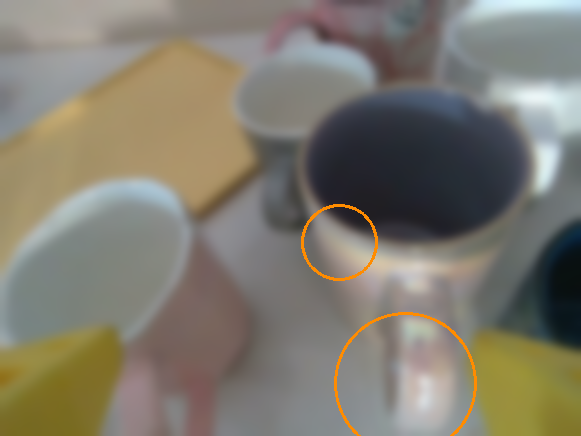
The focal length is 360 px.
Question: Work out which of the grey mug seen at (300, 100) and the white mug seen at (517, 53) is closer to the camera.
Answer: The white mug

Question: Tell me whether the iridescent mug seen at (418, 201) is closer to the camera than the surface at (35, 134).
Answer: Yes

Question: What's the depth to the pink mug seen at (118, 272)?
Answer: 19.3 cm

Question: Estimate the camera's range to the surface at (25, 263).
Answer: 15.2 cm

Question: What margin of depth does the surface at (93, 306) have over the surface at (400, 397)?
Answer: 6.5 cm

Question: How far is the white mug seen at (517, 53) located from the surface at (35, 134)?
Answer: 46.9 cm

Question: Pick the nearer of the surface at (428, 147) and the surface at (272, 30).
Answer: The surface at (428, 147)

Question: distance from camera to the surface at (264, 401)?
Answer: 20.2 cm

